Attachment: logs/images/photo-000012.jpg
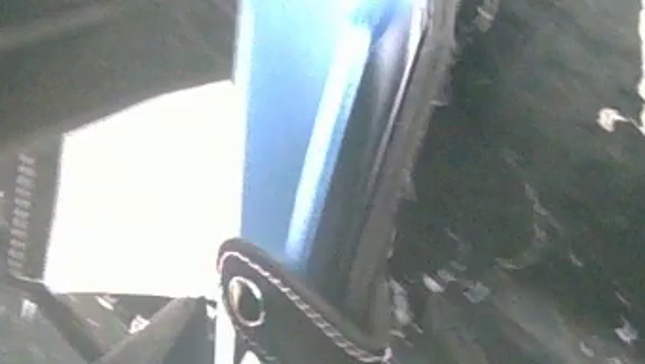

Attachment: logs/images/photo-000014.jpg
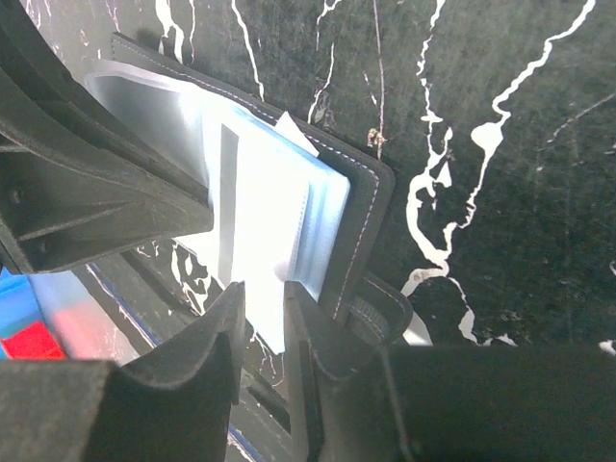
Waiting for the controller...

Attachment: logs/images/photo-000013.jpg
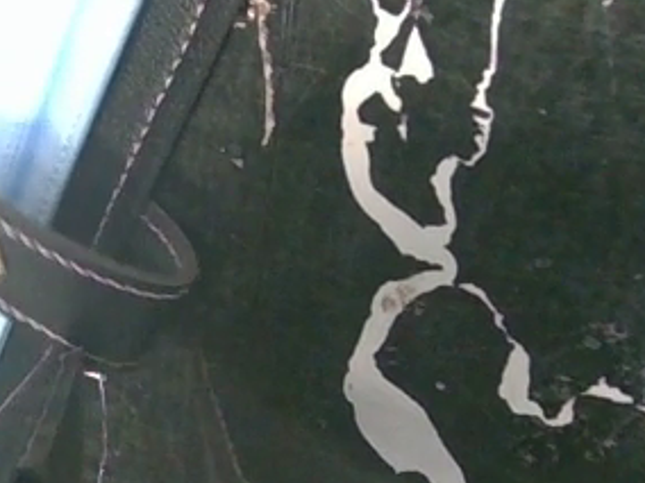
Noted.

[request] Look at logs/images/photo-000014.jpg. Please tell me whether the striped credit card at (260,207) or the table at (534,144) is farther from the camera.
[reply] striped credit card
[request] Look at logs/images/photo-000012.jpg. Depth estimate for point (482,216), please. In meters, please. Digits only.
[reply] 0.191
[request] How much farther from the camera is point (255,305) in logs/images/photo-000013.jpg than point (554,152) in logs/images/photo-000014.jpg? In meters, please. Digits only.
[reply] 0.055
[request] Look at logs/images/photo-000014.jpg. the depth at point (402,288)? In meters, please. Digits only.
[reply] 0.142
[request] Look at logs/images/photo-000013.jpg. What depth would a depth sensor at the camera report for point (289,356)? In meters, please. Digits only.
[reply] 0.154
